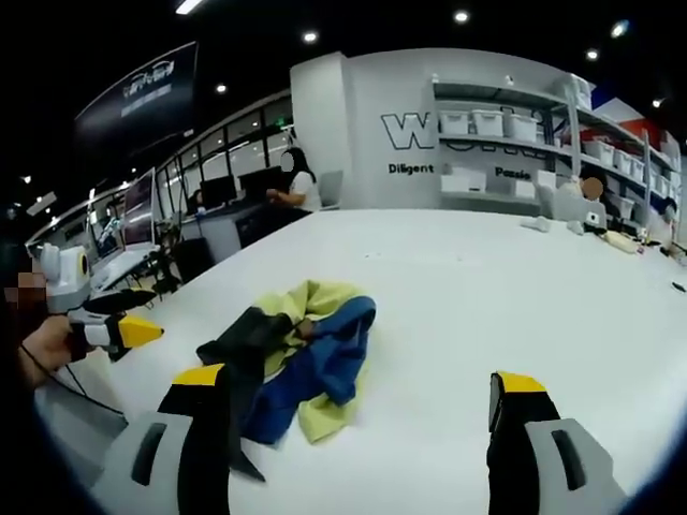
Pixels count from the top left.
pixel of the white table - (483, 289)
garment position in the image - (295, 359)
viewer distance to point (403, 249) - 586 millimetres
